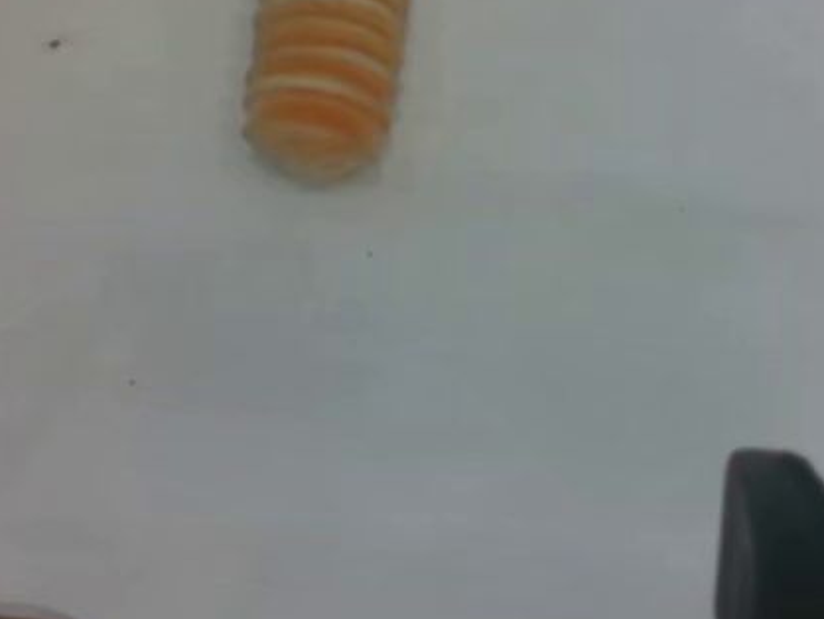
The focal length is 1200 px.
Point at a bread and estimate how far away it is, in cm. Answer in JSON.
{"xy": [334, 10], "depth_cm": 49.9}
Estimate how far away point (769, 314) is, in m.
0.476
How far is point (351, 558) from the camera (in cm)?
42.4
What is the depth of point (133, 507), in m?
0.432
